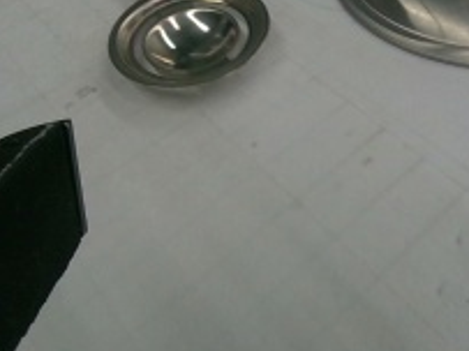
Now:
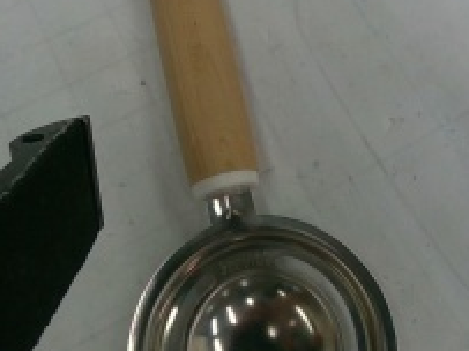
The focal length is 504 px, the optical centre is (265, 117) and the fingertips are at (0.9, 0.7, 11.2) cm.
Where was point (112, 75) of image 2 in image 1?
out of view
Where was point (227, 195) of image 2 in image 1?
out of view
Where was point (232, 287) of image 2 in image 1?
[167, 19]
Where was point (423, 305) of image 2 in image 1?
[291, 18]
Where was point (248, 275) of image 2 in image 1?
[176, 14]
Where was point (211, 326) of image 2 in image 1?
[159, 35]
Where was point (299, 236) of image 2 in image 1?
out of view
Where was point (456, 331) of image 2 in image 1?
[312, 22]
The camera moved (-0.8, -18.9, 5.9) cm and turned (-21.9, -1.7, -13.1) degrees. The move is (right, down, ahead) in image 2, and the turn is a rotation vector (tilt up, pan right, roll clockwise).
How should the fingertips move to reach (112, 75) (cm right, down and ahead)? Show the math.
Match in image 1: out of view, so can't triangulate
Depth ≈ 17.5 cm
Right of the camera = (x − centre x) × depth ÷ focal length = (112 − 265) × 17.5 ÷ 504 = -5.3 cm
Down from the camera = (y − centre y) × depth ÷ focal length = (75 − 117) × 17.5 ÷ 504 = -1.5 cm
From the fingertips = (right, down, depth) − fingertips = (-5.3, -1.5, 17.5) − (0.9, 0.7, 11.2) = (-6.2, -2.2, 6.3) cm
Would the fingertips close on that exact spot? no
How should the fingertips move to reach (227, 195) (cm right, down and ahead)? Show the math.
Match in image 1: out of view, so can't triangulate
Depth ≈ 14.7 cm
Right of the camera = (x − centre x) × depth ÷ focal length = (227 − 265) × 14.7 ÷ 504 = -1.1 cm
Down from the camera = (y − centre y) × depth ÷ focal length = (195 − 117) × 14.7 ÷ 504 = 2.3 cm
From the fingertips = (right, down, depth) − fingertips = (-1.1, 2.3, 14.7) − (0.9, 0.7, 11.2) = (-2.0, 1.6, 3.5) cm
Would the fingertips close on that exact spot? no
